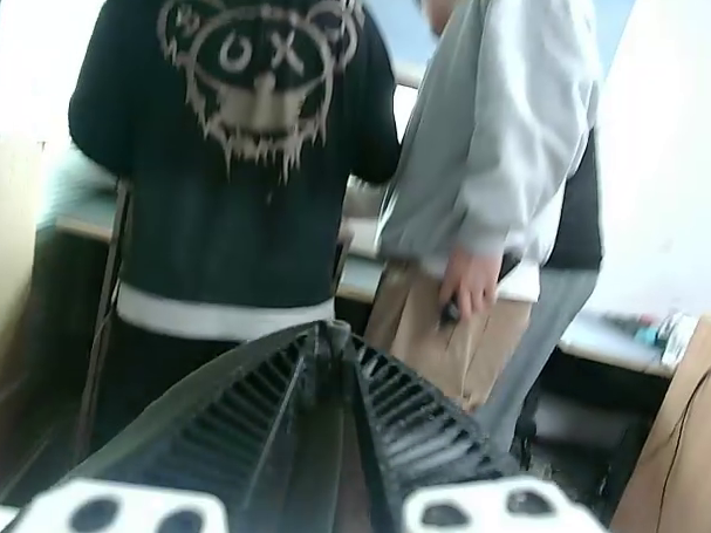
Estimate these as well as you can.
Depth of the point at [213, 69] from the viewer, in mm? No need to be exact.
792
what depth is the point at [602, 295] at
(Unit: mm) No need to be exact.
2690
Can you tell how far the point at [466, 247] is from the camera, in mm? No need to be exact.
806
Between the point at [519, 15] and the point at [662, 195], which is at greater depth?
point at [662, 195]
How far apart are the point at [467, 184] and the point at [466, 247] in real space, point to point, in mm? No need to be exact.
96
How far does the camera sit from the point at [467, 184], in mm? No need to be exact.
794
